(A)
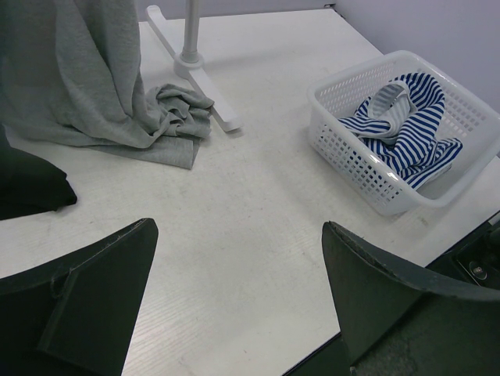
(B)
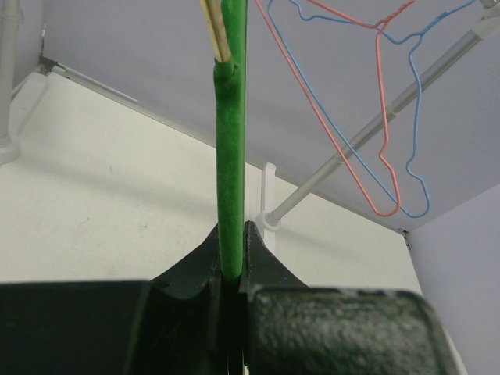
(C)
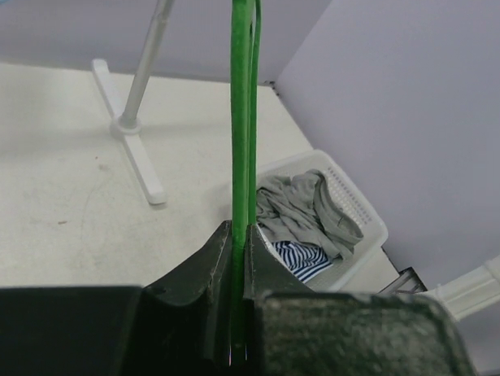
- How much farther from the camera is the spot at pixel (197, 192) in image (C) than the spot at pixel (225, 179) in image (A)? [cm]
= 17.8
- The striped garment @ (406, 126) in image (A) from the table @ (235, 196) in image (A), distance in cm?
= 28.7
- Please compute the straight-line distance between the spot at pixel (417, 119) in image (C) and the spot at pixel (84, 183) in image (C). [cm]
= 76.9
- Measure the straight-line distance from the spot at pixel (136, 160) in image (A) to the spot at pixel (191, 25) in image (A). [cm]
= 25.5
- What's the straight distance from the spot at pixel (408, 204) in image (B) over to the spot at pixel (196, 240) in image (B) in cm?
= 71.1
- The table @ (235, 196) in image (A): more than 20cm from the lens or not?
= yep
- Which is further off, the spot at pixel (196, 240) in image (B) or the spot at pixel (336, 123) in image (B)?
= spot at pixel (336, 123) in image (B)
